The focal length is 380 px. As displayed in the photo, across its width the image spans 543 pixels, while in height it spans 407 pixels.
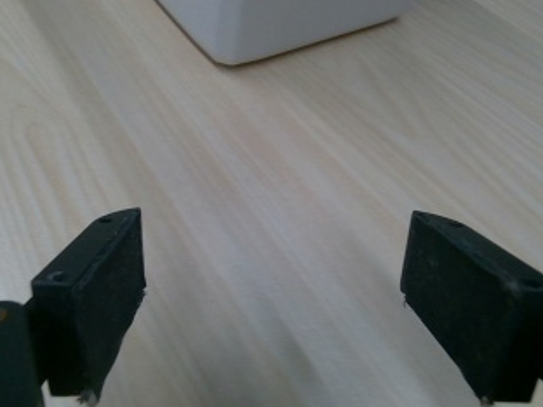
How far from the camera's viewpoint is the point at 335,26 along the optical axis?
223 mm

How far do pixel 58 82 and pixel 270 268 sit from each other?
139mm

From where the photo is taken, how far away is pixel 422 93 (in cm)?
23.0

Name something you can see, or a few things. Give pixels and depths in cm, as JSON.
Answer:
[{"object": "box", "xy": [284, 25], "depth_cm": 19.4}]

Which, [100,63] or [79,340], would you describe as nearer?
[79,340]

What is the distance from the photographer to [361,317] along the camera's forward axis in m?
0.15

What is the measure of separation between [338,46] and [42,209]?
19.2 centimetres

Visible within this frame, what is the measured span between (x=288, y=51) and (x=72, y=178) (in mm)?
134

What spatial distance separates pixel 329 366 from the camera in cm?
13.4

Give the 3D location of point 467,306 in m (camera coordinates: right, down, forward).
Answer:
(0.040, 0.021, 0.081)

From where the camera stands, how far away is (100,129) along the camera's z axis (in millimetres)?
168

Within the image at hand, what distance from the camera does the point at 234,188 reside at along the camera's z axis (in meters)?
0.17

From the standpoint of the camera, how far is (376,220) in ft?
0.57

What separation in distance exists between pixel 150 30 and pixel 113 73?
43mm

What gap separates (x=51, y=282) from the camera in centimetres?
6.0

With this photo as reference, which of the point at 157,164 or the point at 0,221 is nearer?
the point at 0,221

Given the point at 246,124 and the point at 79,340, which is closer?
the point at 79,340

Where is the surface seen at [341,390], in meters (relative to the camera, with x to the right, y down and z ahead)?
(0.024, 0.064, 0.131)
